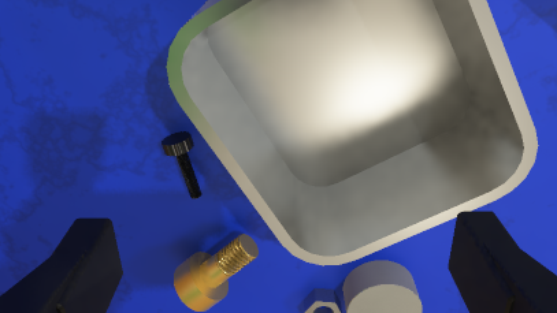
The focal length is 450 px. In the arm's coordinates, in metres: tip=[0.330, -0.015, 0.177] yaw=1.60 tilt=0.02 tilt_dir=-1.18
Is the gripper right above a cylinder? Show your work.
Cylinder: pixel (381, 300)
Spot straight below the gripper: (287, 39)
Error right in the image ≈ 0.067 m
Error up in the image ≈ -0.186 m
Image right, in the arm's axes = (cos(yaw), sin(yaw)) = (cos(1.60), sin(1.60)) = (-0.029, 1.000)
Image up, in the arm's axes = (-sin(yaw), cos(yaw)) = (-1.000, -0.029)
Move = error right × image right + error up × image up = 0.067 × (-0.029, 1.000) + (-0.186) × (-1.000, -0.029) = (0.184, 0.072) m
New position = tip + move = (0.330, -0.015) + (0.184, 0.072) = (0.514, 0.057) m
Distance to move = √(0.184² + 0.072²) = 0.198 m
Lined up (within 0.02 m)? 0.198 ≥ 0.02, so no
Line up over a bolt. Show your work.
Bolt: pixel (179, 148)
Spot straight below the gripper: (287, 39)
Error right in the image ≈ -0.067 m
Error up in the image ≈ -0.065 m
Image right, in the arm's axes = (cos(yaw), sin(yaw)) = (cos(1.60), sin(1.60)) = (-0.029, 1.000)
Image up, in the arm's axes = (-sin(yaw), cos(yaw)) = (-1.000, -0.029)
Move = error right × image right + error up × image up = -0.067 × (-0.029, 1.000) + (-0.065) × (-1.000, -0.029) = (0.067, -0.065) m
New position = tip + move = (0.330, -0.015) + (0.067, -0.065) = (0.397, -0.080) m
Distance to move = √(0.067² + (-0.065)²) = 0.093 m
Lined up already (within 0.02 m)? 0.093 ≥ 0.02, so no
